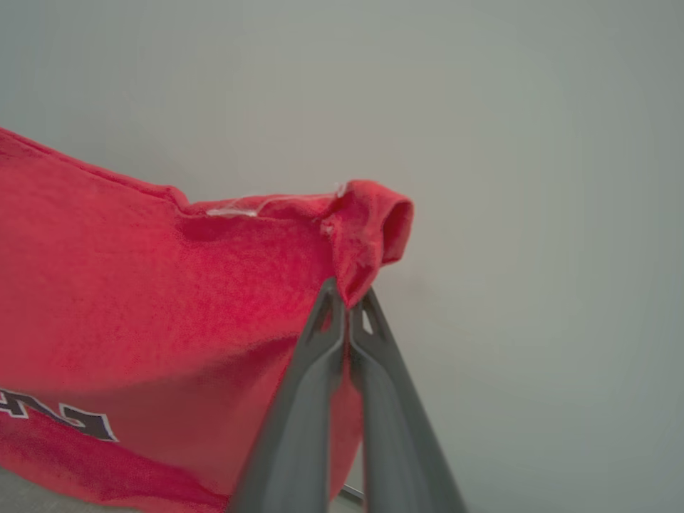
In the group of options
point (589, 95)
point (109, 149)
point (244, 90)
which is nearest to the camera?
point (589, 95)

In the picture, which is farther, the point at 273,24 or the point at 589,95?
the point at 273,24

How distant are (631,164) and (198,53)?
0.945ft

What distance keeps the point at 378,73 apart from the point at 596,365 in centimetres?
30.3

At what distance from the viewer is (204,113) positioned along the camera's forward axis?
26.4 cm

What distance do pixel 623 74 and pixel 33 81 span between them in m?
0.453

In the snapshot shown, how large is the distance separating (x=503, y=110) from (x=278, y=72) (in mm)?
145

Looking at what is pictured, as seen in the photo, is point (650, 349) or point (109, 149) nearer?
point (650, 349)

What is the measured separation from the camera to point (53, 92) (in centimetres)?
29.7

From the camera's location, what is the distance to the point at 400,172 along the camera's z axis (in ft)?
0.798

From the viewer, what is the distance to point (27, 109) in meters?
0.317

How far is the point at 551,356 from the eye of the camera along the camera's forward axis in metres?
0.315

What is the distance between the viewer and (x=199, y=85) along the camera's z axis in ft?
0.828

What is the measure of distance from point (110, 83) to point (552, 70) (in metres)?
0.319

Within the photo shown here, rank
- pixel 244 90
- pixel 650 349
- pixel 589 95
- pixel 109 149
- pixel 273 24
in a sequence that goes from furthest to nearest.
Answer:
pixel 109 149, pixel 650 349, pixel 244 90, pixel 273 24, pixel 589 95

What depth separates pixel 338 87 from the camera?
22.6 centimetres

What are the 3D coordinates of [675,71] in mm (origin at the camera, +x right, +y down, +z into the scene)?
(190, -105, 193)

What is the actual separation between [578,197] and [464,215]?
69mm

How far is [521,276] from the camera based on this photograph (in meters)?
0.268

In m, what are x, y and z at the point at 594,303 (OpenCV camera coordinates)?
(0.194, 0.036, 0.269)

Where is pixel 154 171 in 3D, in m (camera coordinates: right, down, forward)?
(-0.168, -0.076, 0.306)

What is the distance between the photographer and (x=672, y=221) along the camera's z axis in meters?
0.217

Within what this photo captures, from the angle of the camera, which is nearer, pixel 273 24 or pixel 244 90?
pixel 273 24
